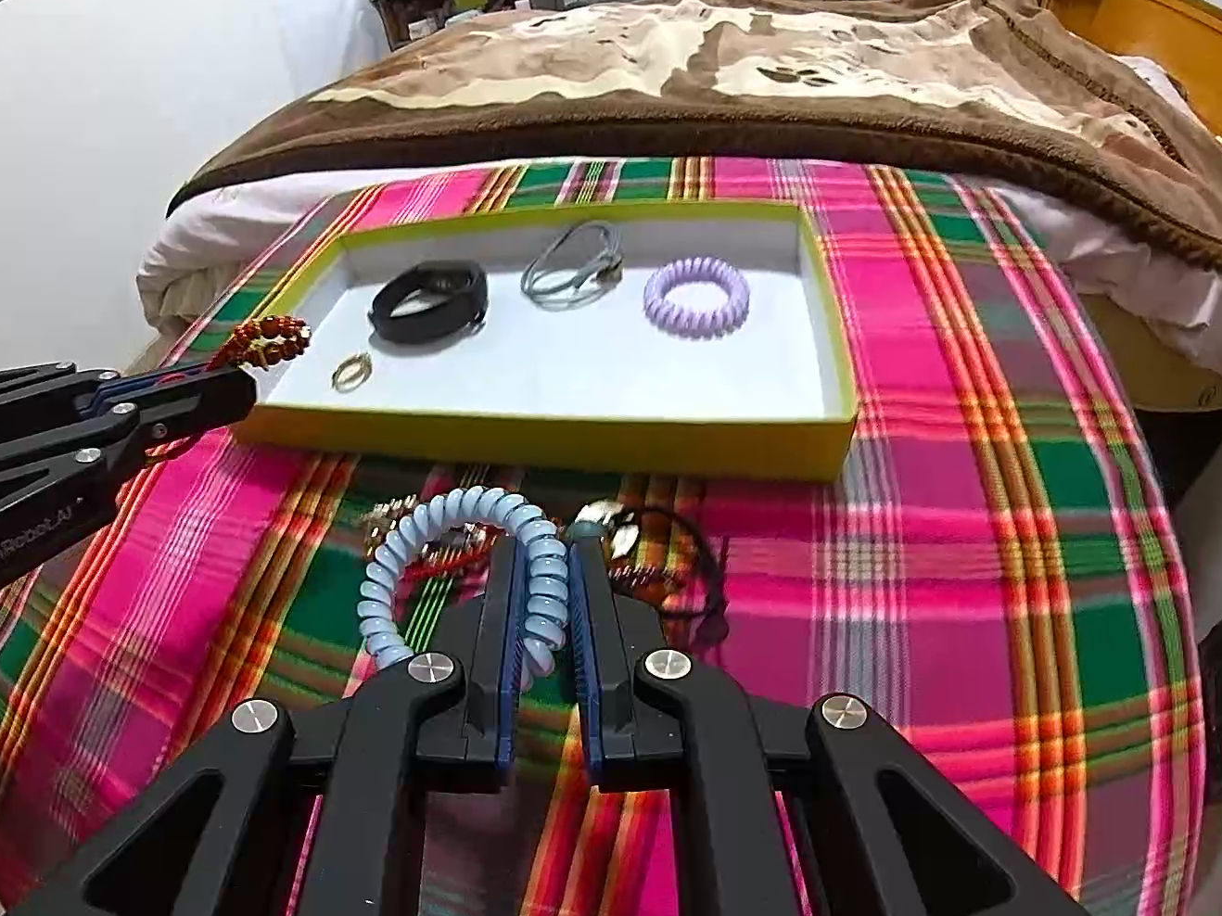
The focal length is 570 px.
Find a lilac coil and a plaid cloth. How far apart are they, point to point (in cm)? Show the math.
Lilac coil: pixel (676, 320), depth ≈ 25.1 cm
Plaid cloth: pixel (986, 575), depth ≈ 14.4 cm
Gap across the image ≈ 13.2 cm
Depth gap = 25.1 - 14.4 = 10.7 cm
Distance = sqrt(gap across the image^2 + depth gap^2) = sqrt(13.2^2 + 10.7^2) = 17.0 cm
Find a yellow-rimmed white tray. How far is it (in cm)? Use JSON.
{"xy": [589, 387], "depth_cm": 24.1}
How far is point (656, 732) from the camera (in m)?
0.071
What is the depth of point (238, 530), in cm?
22.5
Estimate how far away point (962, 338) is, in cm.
21.4
